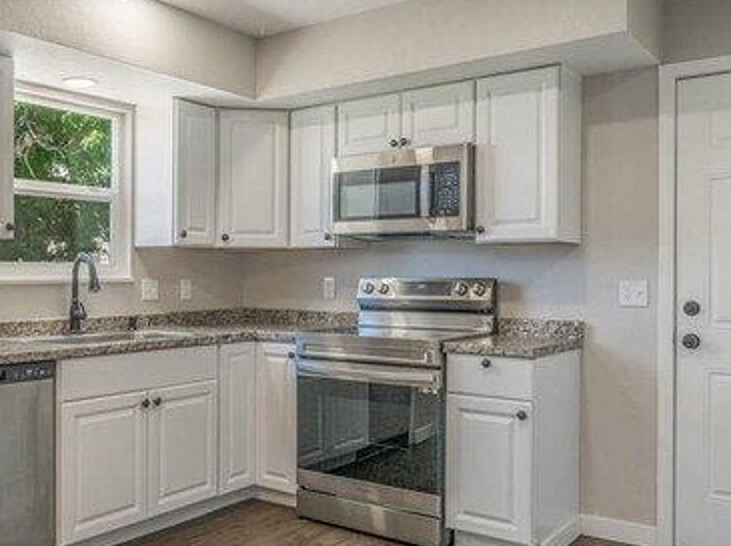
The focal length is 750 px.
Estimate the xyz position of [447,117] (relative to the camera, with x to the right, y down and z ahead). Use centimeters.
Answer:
(37, -72, 357)

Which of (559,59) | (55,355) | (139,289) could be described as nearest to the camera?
(55,355)

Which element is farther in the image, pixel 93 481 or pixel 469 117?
pixel 469 117

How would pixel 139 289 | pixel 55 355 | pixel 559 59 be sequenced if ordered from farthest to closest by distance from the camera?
pixel 139 289, pixel 559 59, pixel 55 355

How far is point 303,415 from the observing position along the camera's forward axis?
3.61 metres

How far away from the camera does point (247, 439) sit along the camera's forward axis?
12.3 feet

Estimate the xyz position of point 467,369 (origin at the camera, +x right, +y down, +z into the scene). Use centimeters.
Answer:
(42, 40, 322)

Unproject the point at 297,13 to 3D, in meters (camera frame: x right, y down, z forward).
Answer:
(-0.32, -1.22, 3.51)

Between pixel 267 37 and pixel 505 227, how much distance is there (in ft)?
5.08

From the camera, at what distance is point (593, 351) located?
3.58 m

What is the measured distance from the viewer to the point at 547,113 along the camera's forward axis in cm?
335

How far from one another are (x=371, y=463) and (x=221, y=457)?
738 mm

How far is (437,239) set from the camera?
3.83 metres

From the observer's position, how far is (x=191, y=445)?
3401 mm

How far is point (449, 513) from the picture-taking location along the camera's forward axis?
3261mm

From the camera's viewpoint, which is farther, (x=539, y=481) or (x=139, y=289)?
(x=139, y=289)

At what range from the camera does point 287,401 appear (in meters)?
3.71

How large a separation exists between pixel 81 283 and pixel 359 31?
1823 millimetres

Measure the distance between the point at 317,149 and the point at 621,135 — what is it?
4.77 feet

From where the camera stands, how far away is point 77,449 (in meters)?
2.85

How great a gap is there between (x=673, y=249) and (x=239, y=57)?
2199mm

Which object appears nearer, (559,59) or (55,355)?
(55,355)

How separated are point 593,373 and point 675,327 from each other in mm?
396
